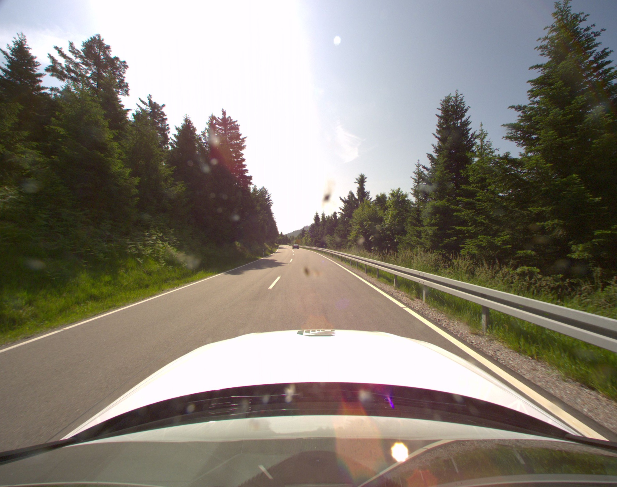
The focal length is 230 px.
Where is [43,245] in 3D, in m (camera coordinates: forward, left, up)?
(7.91, 9.22, -0.12)

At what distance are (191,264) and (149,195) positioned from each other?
8087mm

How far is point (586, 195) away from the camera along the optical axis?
9.11 metres

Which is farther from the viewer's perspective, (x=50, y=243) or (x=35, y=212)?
(x=35, y=212)

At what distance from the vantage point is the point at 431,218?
50.7ft

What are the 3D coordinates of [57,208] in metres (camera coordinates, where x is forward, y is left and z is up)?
(9.47, 10.46, 1.37)

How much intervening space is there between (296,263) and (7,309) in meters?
13.7

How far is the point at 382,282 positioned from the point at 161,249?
13.1 metres

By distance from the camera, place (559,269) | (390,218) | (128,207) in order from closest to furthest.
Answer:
(559,269) → (128,207) → (390,218)

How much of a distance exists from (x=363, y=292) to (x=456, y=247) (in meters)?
10.3

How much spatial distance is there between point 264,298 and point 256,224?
3391 cm

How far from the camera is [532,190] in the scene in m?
10.00

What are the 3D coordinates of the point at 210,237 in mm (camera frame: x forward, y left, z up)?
(25597, 11325, 530)

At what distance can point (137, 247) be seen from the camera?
1232 cm

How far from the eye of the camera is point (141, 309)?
5.96 meters

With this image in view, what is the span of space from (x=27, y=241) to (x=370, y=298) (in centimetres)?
1118

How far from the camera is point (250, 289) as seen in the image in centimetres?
797

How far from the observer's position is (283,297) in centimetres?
664

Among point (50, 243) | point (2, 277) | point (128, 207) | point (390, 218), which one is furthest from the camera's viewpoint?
point (390, 218)

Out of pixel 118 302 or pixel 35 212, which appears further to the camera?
pixel 35 212

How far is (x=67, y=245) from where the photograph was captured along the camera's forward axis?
28.2 ft

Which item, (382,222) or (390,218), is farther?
(382,222)

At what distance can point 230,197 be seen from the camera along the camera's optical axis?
24232 mm
